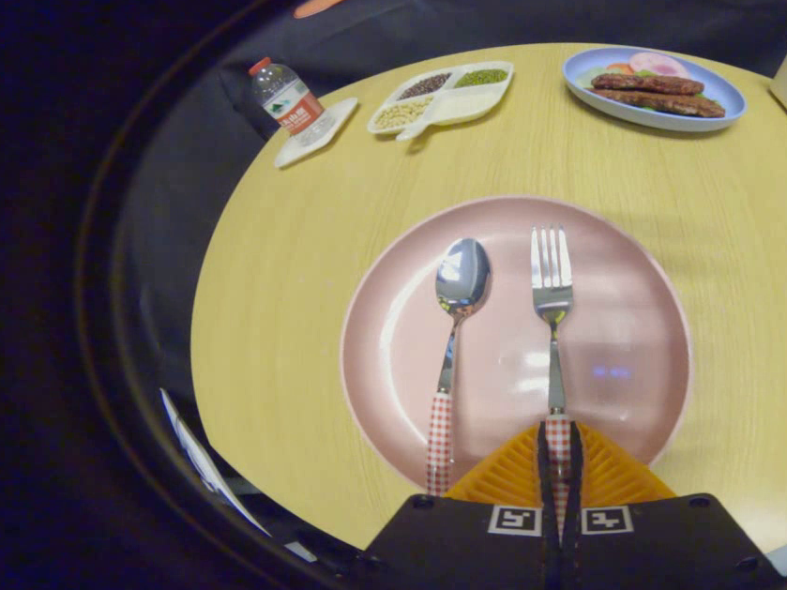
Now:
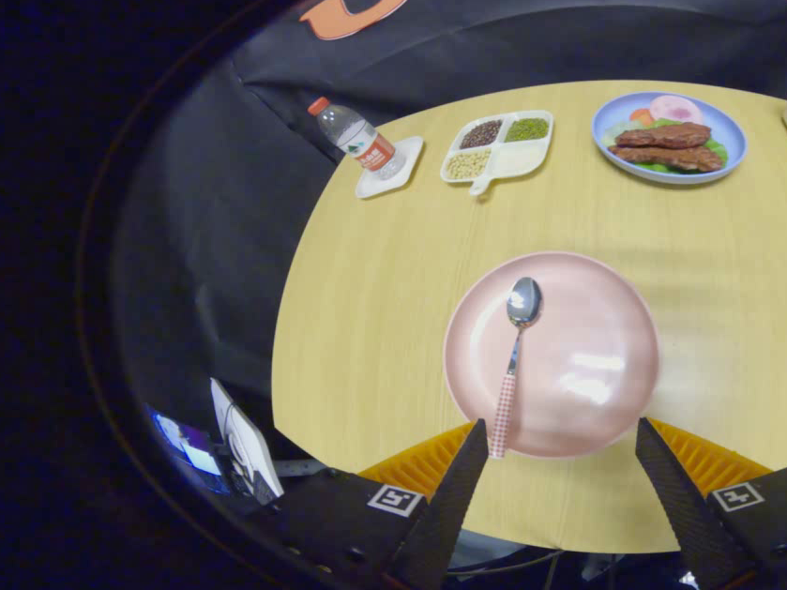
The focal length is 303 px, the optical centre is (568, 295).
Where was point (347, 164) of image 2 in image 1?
[276, 138]
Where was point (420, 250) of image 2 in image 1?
[332, 216]
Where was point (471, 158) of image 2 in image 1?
[408, 107]
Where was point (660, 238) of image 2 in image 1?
[656, 189]
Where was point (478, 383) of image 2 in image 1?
[393, 402]
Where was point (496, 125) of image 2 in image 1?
[445, 77]
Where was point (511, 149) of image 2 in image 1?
[458, 95]
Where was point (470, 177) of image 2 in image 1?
[402, 125]
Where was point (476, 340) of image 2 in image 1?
[390, 336]
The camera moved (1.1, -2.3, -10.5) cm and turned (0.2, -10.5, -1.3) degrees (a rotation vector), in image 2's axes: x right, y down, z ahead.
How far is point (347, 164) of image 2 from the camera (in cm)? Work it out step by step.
Match in image 1: (276, 138)
Lens distortion: too large to triangulate
Estimated depth ~ 45.3 cm
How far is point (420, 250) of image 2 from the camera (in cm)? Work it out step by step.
Match in image 1: (332, 216)
Lens distortion: too large to triangulate
Estimated depth ~ 34.7 cm
